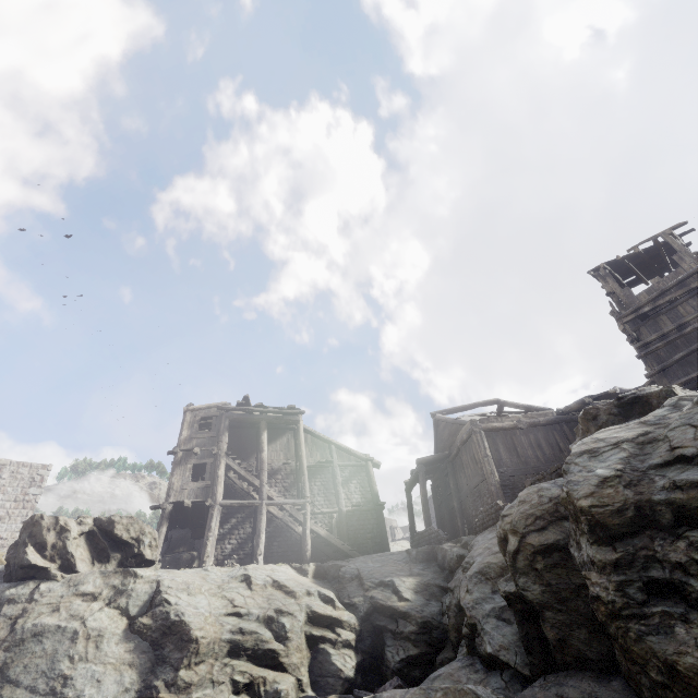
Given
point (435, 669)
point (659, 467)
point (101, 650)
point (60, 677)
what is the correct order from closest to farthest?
1. point (659, 467)
2. point (60, 677)
3. point (101, 650)
4. point (435, 669)

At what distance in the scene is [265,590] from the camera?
1289 centimetres

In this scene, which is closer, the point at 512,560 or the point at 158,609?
the point at 512,560

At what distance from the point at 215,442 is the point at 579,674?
722 inches

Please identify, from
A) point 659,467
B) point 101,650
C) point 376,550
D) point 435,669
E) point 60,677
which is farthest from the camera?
point 376,550

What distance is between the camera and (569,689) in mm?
5465

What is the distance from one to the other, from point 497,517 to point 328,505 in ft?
37.4

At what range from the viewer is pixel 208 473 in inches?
738

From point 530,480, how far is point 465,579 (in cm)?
372

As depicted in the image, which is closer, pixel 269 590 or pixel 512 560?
pixel 512 560

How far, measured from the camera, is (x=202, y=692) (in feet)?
30.6

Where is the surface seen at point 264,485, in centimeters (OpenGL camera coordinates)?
(-460, -745, -1898)

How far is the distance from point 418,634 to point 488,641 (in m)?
5.31

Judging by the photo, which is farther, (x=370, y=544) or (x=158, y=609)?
(x=370, y=544)

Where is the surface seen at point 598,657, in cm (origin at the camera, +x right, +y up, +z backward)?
(396, -489, -554)

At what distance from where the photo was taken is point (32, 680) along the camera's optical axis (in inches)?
350

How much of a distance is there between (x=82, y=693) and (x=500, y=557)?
37.0 feet

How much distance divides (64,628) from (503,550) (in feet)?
39.3

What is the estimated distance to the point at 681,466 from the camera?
169 inches

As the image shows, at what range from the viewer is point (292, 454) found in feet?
75.2

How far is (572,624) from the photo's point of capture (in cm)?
593

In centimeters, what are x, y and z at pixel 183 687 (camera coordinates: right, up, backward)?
(-428, -877, -904)

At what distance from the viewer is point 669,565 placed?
3.90 m
